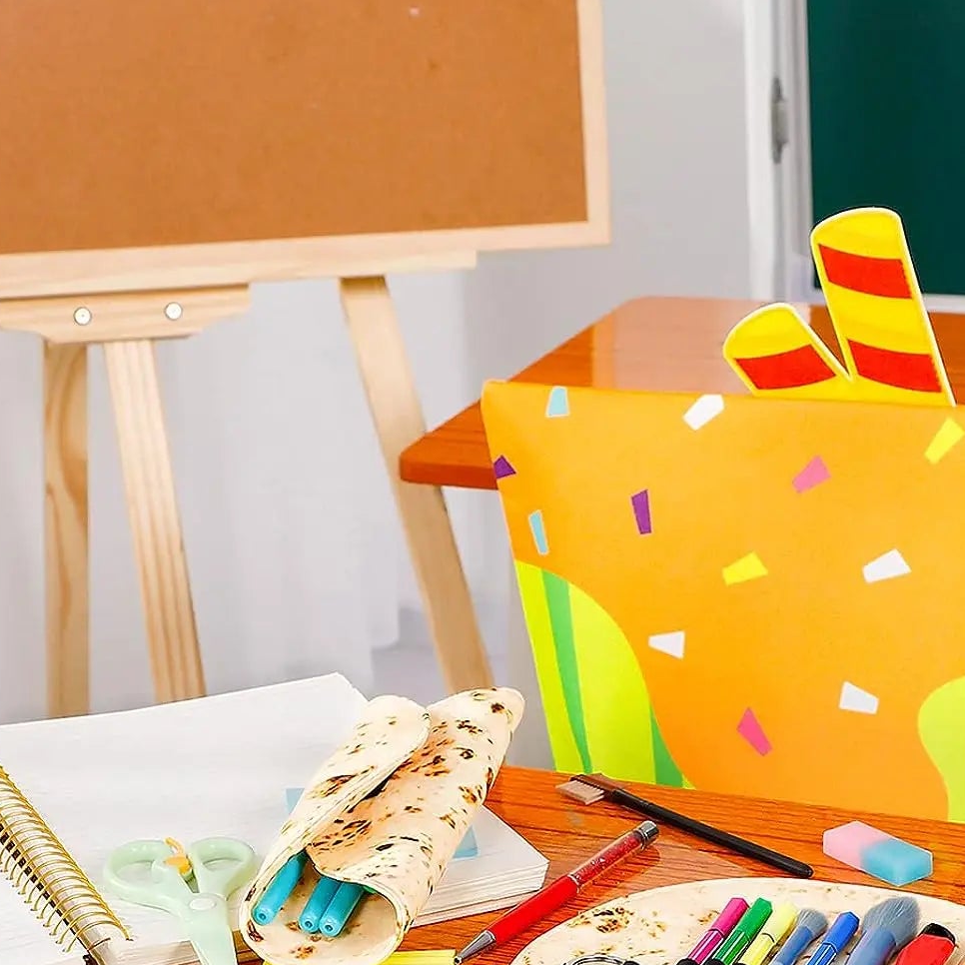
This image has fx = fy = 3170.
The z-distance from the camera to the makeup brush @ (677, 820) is 4.9 feet.
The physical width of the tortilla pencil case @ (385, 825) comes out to 0.2 feet.
